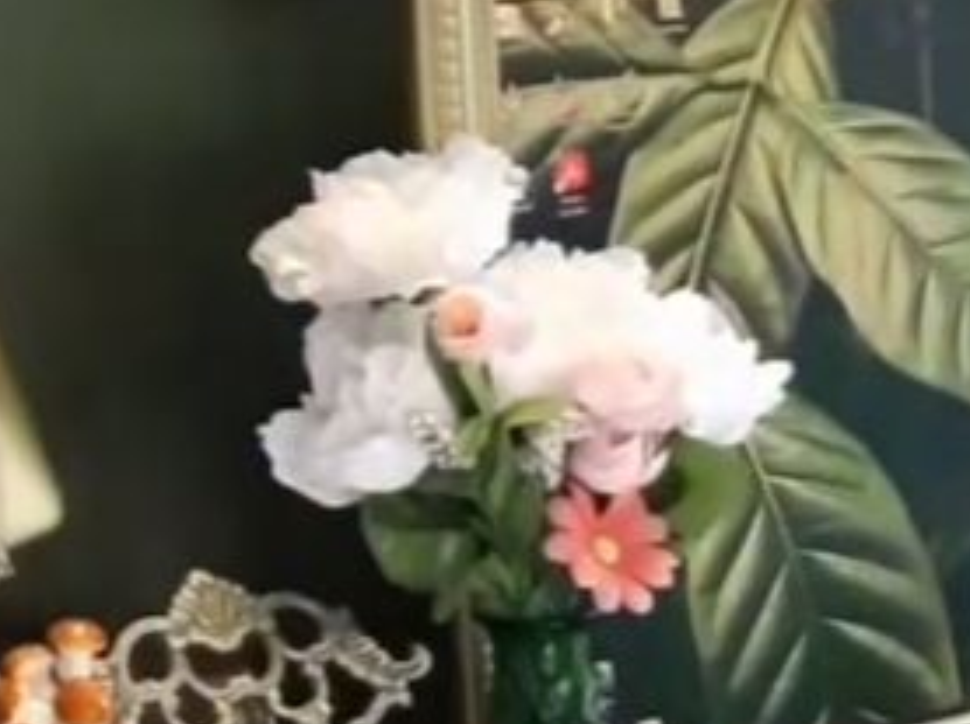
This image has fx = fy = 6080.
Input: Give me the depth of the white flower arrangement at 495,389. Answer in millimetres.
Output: roughly 2117mm
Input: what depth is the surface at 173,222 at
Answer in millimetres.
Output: roughly 2255mm
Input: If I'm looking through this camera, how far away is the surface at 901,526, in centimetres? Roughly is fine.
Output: roughly 237cm
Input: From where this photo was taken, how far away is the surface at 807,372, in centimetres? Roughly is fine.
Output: roughly 232cm
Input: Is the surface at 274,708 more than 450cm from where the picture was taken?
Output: no
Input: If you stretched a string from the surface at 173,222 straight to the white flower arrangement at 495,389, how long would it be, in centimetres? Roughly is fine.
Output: roughly 21cm
